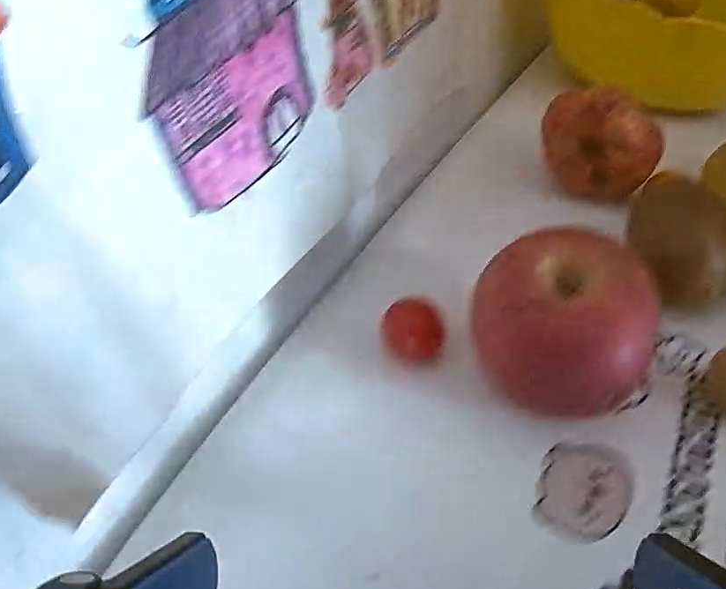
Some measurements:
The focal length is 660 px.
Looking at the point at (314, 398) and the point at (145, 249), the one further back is the point at (314, 398).
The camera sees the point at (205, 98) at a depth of 19.8 centimeters.
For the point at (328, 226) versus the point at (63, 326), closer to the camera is the point at (63, 326).
